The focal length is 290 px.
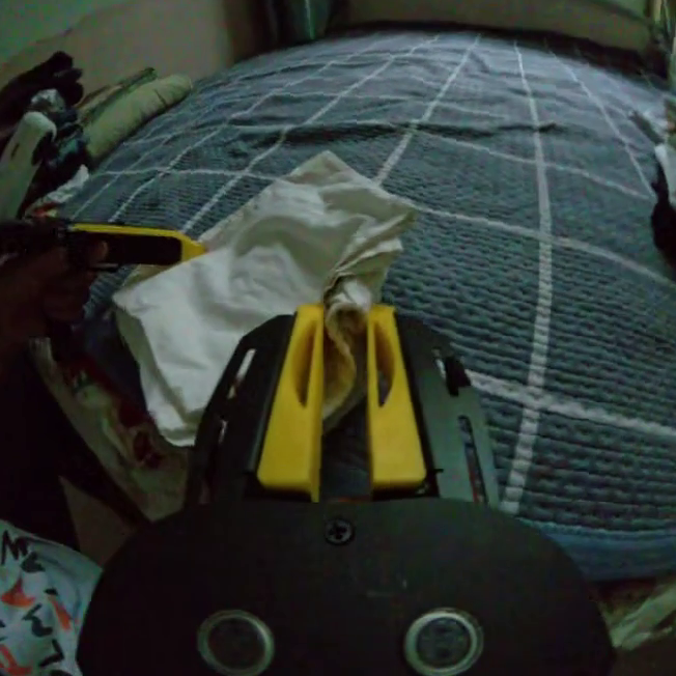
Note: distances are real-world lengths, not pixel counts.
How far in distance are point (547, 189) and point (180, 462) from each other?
53.8 cm

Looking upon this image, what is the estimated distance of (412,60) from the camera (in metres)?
0.697

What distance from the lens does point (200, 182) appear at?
425 millimetres

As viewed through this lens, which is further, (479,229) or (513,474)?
(479,229)

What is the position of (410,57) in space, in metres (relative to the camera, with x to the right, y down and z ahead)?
(0.246, -1.012, 0.725)

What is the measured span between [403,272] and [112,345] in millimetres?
327

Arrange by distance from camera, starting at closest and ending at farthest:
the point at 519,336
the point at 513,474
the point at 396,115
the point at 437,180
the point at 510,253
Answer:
the point at 513,474 < the point at 519,336 < the point at 510,253 < the point at 437,180 < the point at 396,115

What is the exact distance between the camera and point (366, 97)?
1.738 feet

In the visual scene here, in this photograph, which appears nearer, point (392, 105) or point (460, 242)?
point (460, 242)

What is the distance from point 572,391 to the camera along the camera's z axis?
190mm

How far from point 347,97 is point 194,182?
42.0 centimetres

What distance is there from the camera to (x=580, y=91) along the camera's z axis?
49.1 centimetres

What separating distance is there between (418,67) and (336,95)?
371mm

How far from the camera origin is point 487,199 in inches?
12.43

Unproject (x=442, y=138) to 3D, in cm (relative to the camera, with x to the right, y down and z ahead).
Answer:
(17.3, -33.4, 39.7)

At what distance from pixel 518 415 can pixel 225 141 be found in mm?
678

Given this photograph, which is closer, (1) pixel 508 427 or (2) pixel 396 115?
(1) pixel 508 427

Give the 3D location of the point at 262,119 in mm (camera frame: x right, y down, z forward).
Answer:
(-180, -484, 531)

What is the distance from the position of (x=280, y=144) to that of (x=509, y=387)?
1.714ft

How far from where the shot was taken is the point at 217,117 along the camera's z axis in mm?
606

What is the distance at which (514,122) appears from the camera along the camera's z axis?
41.1 centimetres

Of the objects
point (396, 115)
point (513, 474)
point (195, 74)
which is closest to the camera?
point (513, 474)

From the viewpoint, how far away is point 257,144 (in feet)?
1.536
